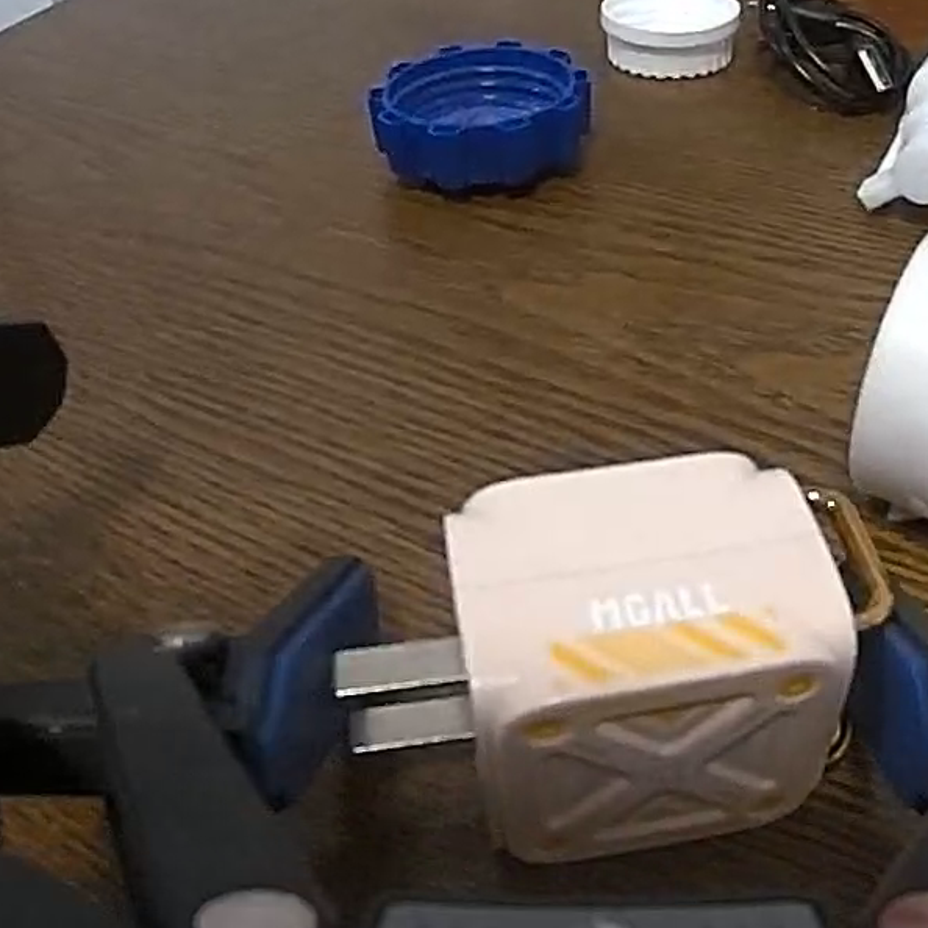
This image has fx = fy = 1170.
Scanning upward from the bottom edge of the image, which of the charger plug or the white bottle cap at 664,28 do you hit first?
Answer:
the charger plug
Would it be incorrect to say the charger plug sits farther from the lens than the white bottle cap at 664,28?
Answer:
yes
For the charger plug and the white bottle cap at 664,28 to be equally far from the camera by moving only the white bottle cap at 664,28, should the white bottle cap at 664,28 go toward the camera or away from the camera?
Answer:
toward the camera
